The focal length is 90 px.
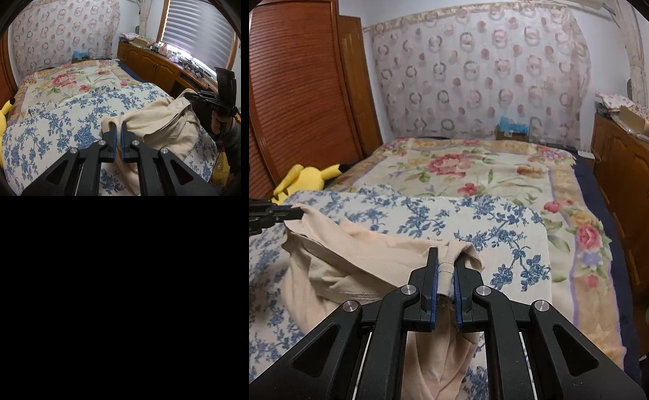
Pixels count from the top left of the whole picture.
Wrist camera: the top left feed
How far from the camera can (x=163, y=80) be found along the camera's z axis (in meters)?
1.262

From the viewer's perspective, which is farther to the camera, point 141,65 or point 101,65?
point 141,65

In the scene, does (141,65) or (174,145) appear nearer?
(174,145)

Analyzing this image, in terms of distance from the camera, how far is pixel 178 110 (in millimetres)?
178

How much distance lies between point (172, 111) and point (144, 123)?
8.4 cm

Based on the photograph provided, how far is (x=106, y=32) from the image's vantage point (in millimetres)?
1531

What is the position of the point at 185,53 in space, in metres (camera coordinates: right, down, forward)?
(1.162, -0.823, 1.179)

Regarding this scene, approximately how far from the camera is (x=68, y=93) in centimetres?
67.2

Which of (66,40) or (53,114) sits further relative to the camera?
(66,40)

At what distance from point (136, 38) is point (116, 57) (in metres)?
0.766

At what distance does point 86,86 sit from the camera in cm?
76.8

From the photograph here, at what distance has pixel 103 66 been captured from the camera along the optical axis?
1.158m

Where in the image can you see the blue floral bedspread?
(52, 132)

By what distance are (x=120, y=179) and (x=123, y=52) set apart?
2126mm

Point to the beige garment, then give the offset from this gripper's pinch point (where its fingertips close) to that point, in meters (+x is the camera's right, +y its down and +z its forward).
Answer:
(159, 121), offset (0.074, 0.003, 0.024)

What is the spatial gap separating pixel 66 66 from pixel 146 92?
1.108 m

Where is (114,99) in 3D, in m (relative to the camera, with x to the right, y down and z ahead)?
(-0.017, -0.002, 0.294)

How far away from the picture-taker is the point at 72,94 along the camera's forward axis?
0.670m

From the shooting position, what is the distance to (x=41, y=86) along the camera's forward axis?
679 millimetres
